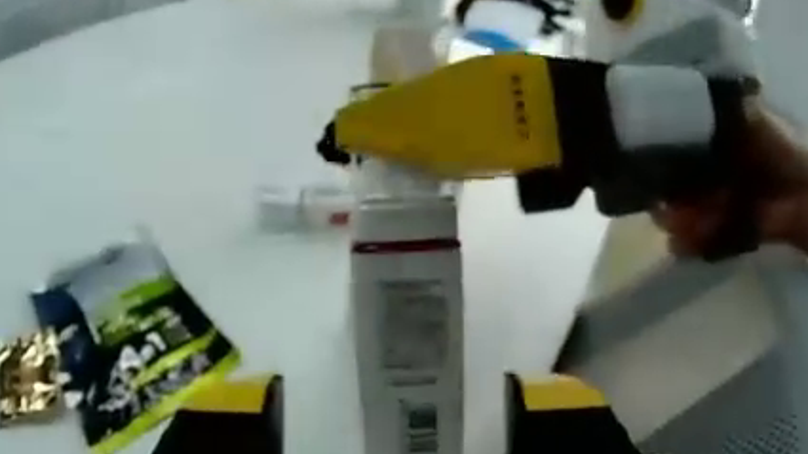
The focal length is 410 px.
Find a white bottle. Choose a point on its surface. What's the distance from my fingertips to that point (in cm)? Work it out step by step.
Where the fingertips would meet: pixel (373, 359), depth ≈ 12.4 cm
White bottle: pixel (407, 310), depth ≈ 9.1 cm
Forward = object depth - fingertip depth = 9.1 - 12.4 = -3.3 cm
Right of the fingertips ≈ 0.9 cm
Down from the fingertips ≈ -2.6 cm
Distance = sqrt(forward^2 + right^2 + down^2) = sqrt((-3.3)^2 + 0.9^2 + (-2.6)^2) = 4.3 cm
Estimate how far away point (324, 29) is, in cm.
78.2
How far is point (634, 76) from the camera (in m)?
0.081
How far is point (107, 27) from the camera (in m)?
0.750
